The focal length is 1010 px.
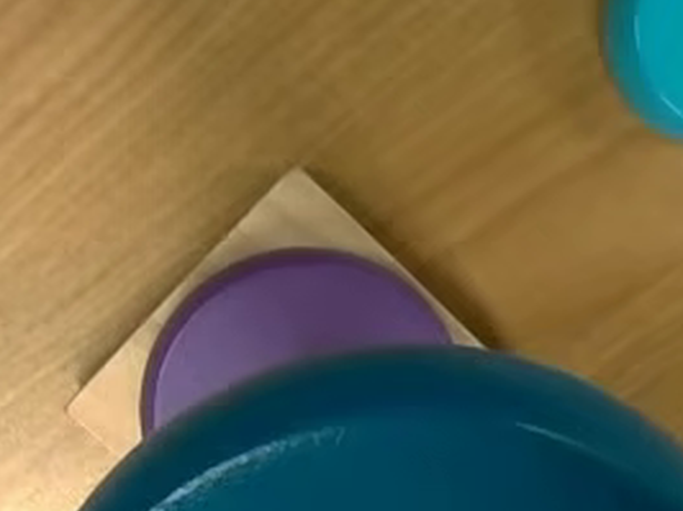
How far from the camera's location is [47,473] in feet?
0.872

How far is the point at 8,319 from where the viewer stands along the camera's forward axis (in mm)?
263

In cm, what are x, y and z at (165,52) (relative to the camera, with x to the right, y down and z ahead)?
(-4.4, -5.1, 26.5)

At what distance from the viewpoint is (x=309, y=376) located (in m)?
0.080

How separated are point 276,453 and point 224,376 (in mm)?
156

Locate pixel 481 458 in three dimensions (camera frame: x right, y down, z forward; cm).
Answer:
(1.1, 1.5, 7.5)

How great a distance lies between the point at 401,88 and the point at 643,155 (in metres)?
0.070

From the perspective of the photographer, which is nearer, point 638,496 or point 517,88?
point 638,496

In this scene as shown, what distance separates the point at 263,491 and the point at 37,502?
210 millimetres

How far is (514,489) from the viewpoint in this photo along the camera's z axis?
75 mm

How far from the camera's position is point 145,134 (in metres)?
0.265

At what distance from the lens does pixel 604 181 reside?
28.0 centimetres

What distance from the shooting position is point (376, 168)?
27.2 cm

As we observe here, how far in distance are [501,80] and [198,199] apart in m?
0.087

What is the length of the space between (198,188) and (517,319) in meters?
0.093

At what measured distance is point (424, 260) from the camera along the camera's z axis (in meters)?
0.275

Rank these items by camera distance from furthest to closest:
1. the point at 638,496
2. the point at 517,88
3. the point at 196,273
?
the point at 517,88, the point at 196,273, the point at 638,496

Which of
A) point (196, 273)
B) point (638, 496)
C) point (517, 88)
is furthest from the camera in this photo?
point (517, 88)

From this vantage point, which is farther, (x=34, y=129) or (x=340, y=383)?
(x=34, y=129)

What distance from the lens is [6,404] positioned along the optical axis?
0.866 ft

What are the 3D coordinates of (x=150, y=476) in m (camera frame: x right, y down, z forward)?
(-0.015, 0.017, 0.078)

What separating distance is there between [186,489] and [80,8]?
210 mm
